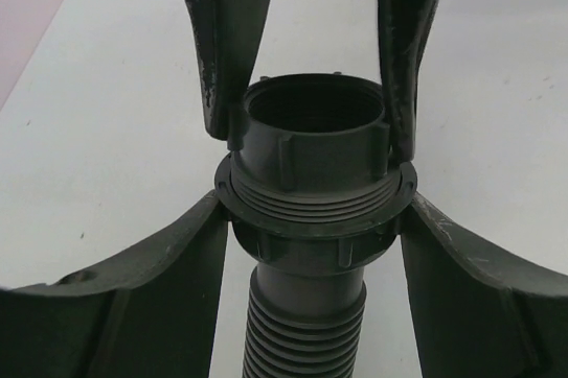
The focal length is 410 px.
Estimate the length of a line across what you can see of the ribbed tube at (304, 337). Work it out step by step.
Physical size ≈ 4.1 cm
Edges: (247, 333), (356, 342)
Size in pixels = sqrt((356 - 247)^2 + (342 - 333)^2) = 109 px
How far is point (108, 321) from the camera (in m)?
0.06
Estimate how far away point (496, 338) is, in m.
0.07
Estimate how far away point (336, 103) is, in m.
0.16
